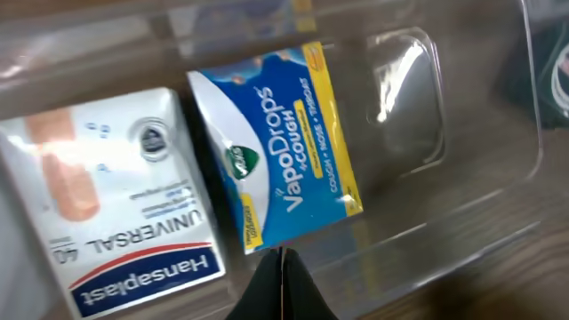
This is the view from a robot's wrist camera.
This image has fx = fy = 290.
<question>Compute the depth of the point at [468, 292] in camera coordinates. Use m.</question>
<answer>0.261 m, roughly.</answer>
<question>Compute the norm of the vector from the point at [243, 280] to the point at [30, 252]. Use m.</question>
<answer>Roughly 0.132 m.</answer>
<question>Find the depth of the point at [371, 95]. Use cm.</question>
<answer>21.8 cm from the camera.</answer>
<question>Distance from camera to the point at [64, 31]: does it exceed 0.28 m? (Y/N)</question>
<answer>N.</answer>
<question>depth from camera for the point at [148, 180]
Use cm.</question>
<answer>Somewhere near 14.2 cm.</answer>
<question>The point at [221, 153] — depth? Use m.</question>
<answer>I'd estimate 0.159 m.</answer>
